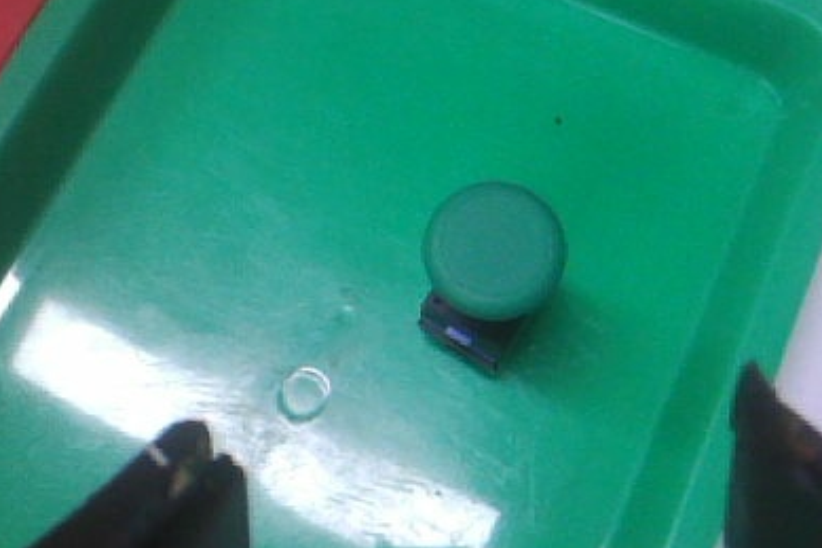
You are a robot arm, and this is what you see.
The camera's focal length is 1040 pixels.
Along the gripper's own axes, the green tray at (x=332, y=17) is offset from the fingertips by two inches to the left, zero inches up and eleven inches forward.
